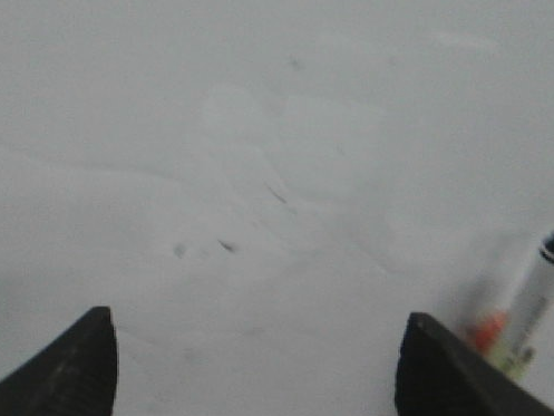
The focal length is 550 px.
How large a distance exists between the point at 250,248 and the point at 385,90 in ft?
0.242

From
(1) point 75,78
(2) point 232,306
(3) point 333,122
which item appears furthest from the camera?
(2) point 232,306

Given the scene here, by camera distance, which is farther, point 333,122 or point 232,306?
point 232,306

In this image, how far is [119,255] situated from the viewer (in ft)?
0.642

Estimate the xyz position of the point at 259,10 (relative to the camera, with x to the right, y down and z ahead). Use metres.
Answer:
(-0.005, -0.058, 0.161)

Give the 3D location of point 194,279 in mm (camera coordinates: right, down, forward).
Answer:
(-31, 27, 207)

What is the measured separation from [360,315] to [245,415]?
0.237ft

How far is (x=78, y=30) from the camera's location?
15.6cm

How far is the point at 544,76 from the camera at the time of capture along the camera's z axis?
0.189m

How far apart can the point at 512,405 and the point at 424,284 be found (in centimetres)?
15.0

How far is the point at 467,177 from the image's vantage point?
0.205 meters

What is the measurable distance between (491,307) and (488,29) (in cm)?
12.2

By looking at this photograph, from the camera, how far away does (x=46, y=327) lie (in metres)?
0.206

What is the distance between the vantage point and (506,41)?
0.592ft

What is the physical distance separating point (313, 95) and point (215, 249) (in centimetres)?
6.7

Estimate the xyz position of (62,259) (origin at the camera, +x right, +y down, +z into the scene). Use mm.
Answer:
(-75, 18, 192)

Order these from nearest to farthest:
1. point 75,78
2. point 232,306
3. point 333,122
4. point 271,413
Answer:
point 75,78 → point 333,122 → point 232,306 → point 271,413

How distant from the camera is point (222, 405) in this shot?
0.246 m

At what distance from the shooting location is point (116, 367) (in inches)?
4.22

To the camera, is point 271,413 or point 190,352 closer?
point 190,352

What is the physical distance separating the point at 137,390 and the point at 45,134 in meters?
0.118

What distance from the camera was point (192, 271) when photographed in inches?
8.07
